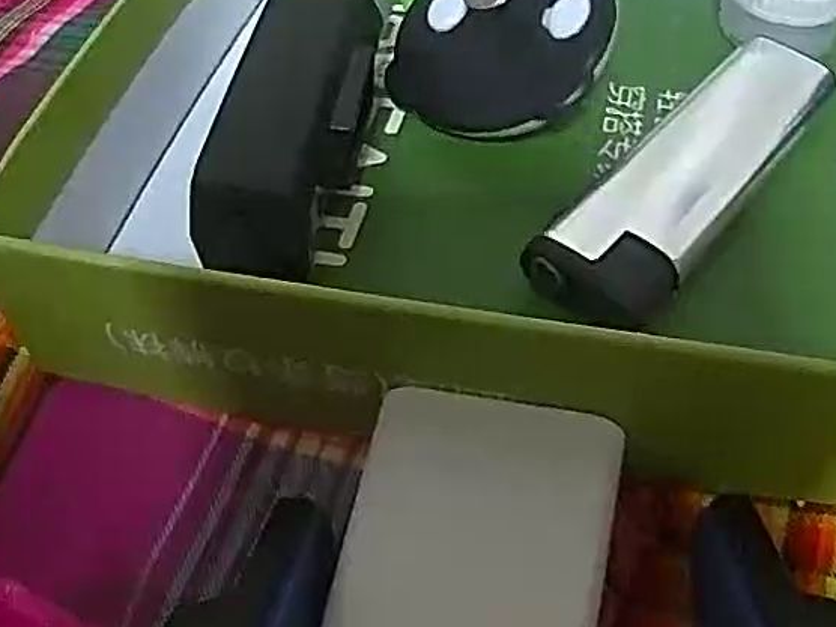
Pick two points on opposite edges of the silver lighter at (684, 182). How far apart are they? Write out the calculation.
Physical size ≈ 2.1 cm
Endpoints: (643, 138), (726, 226)
Size in the image = √((726 - 643)² + (226 - 138)²) = 121 px
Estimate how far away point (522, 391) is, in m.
0.116
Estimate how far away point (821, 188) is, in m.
0.167
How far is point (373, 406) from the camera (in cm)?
12.7
